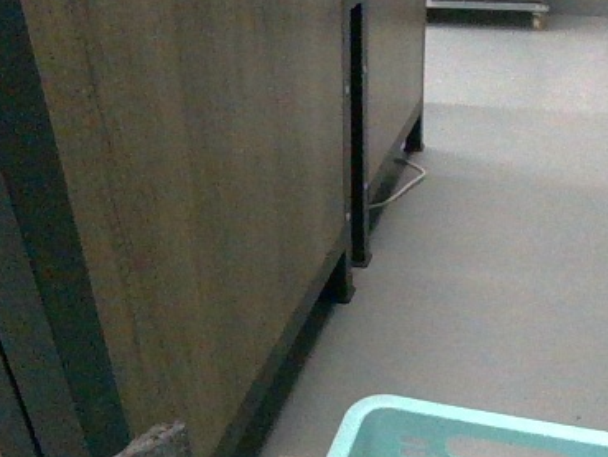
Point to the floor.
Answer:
(598, 230)

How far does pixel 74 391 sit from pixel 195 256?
17.4 cm

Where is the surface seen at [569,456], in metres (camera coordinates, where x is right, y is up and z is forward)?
(0.222, -0.190, 0.515)

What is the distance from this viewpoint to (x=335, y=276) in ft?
3.380

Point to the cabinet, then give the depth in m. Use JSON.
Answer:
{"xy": [187, 146], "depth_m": 0.512}

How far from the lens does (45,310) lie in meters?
0.358

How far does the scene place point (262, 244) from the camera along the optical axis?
2.261 feet

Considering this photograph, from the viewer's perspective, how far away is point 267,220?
702 mm

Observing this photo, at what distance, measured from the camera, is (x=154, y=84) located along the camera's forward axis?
46.2 centimetres

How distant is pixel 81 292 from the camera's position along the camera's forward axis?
38.4 cm

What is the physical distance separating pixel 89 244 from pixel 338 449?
259 mm

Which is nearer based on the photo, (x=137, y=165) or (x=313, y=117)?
(x=137, y=165)

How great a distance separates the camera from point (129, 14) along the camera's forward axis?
42.7 centimetres

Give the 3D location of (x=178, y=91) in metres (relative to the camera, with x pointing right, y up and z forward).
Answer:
(-0.088, 0.096, 0.496)

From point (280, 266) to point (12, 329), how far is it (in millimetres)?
409

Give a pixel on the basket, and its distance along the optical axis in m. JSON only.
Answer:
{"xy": [401, 451], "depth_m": 0.579}

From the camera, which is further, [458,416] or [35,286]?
[458,416]

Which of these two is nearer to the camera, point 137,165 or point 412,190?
point 137,165

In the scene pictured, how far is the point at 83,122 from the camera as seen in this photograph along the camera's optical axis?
388mm

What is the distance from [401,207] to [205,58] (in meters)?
0.856
